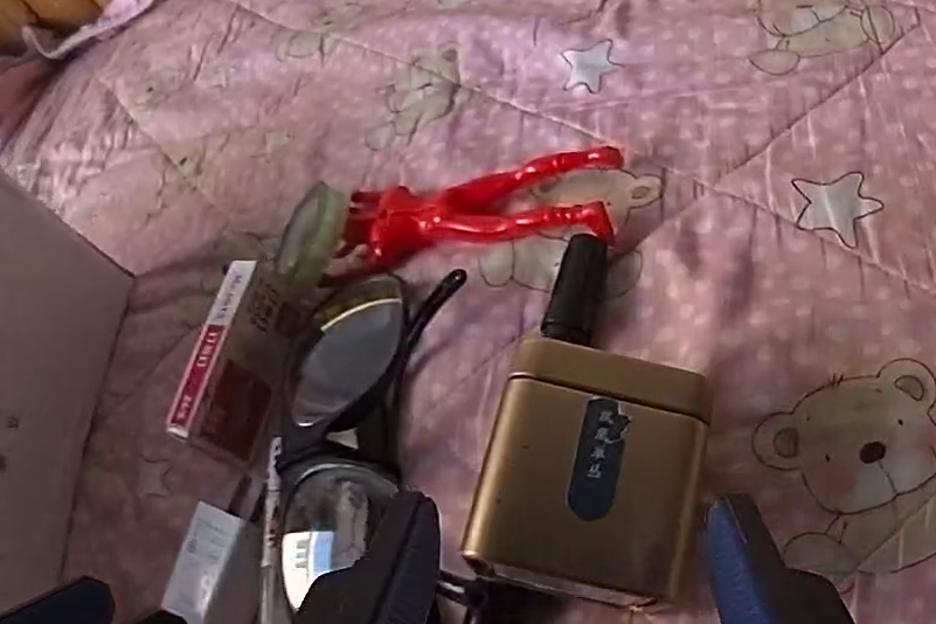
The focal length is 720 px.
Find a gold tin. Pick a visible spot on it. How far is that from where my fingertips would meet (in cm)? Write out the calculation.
Where the fingertips would meet: pixel (571, 523), depth ~ 12.9 cm
Gold tin: pixel (594, 469), depth ~ 15.0 cm
Ahead = object depth - fingertip depth = 15.0 - 12.9 = 2.1 cm
Right of the fingertips ~ 0.5 cm
Down from the fingertips ~ -0.6 cm
Distance = sqrt(ahead**2 + right**2 + down**2) = sqrt(2.1**2 + 0.5**2 + (-0.6)**2) = 2.2 cm
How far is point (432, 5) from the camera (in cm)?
37.1
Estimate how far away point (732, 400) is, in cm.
19.6
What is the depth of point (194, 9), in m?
0.506
